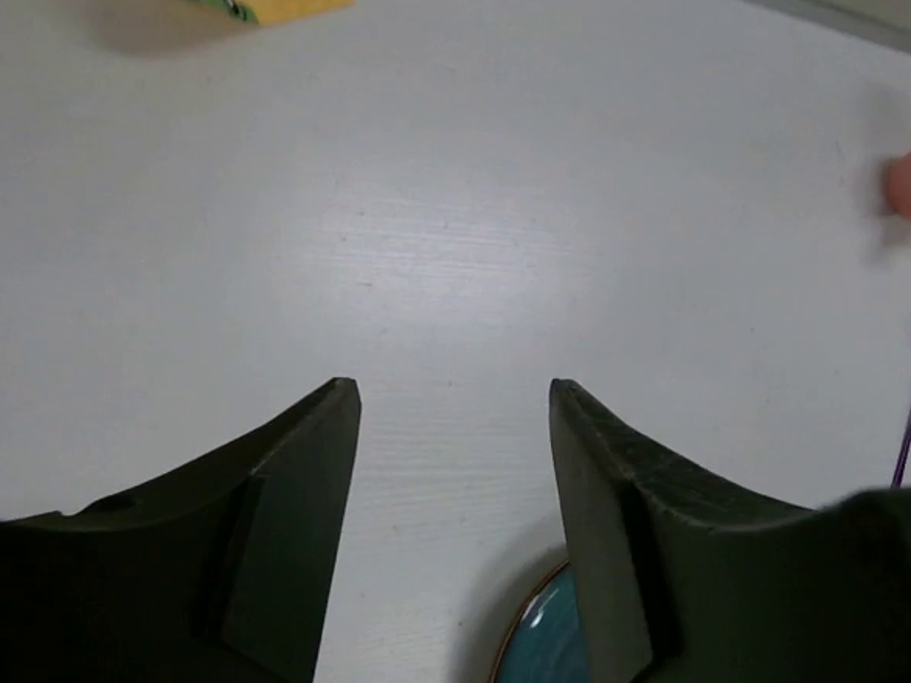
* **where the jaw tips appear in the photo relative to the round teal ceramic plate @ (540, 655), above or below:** above
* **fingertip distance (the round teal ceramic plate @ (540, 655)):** 0.28 meters
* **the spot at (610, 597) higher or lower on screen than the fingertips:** lower
